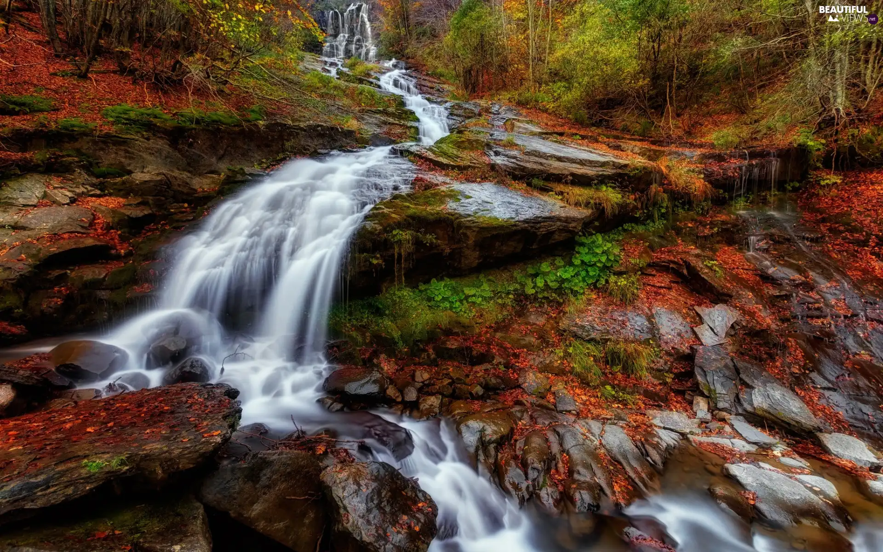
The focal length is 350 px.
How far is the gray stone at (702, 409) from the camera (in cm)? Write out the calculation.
Edge pixels: (702, 396), (702, 421)
Real span ~ 35.0 cm
Span in pixels = 421 - 396 = 25 px
Distance from the camera = focal length * real span / span in pixels = 350 * 35.0 / 25 = 490.0 cm
